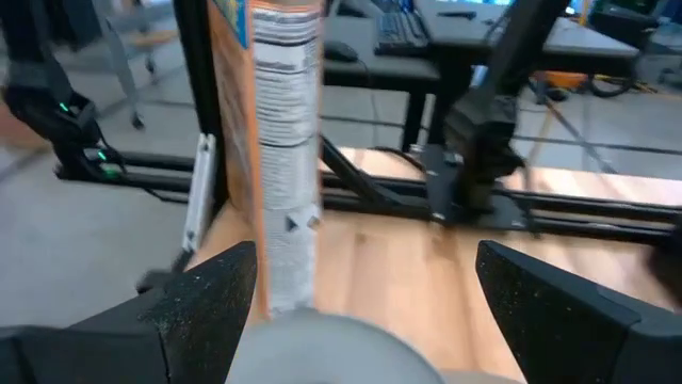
<question>gap between jaw tips and the black frame rail seen at (x=481, y=208) in centimeters?</question>
<answer>Roughly 42.8 centimetres.</answer>
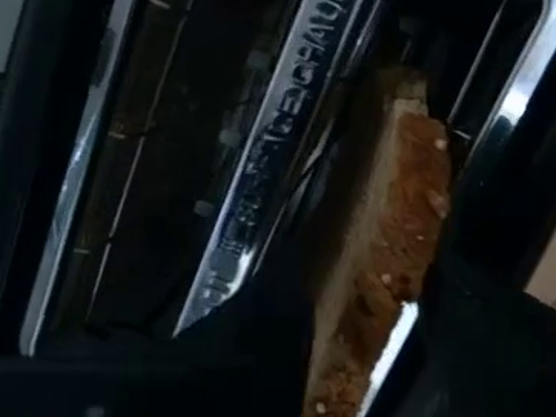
<question>gap between jaw tips and the toast slice seen at (x=390, y=230) in centimeters?</question>
<answer>Roughly 2.8 centimetres.</answer>
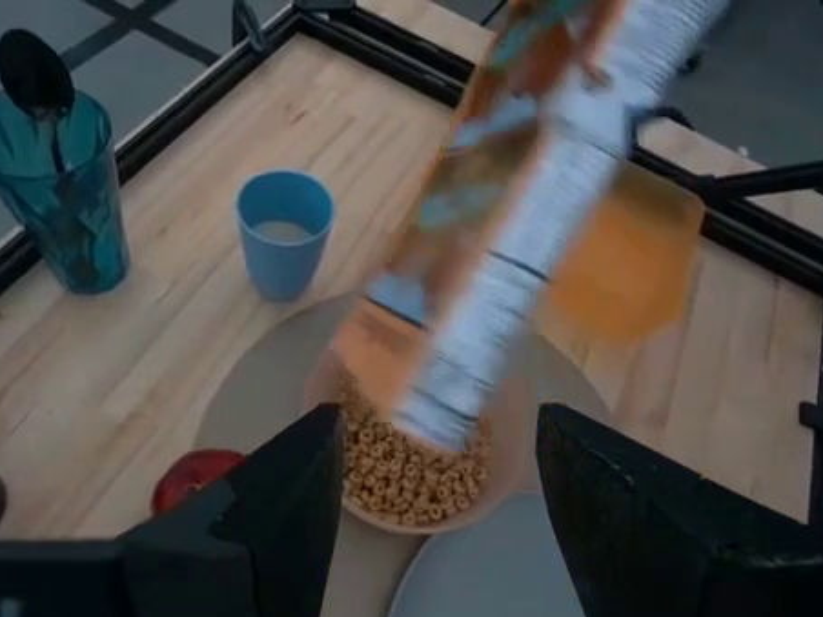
<question>gap between jaw tips and the spoon seen at (x=33, y=73) in centimeters?</question>
<answer>Roughly 41.3 centimetres.</answer>
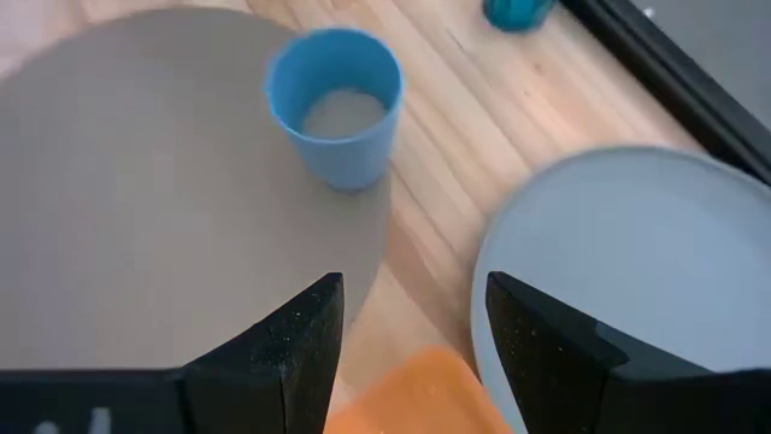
<question>gap between jaw tips and the grey plate seen at (x=627, y=265) in centimeters?</question>
<answer>Roughly 26.2 centimetres.</answer>
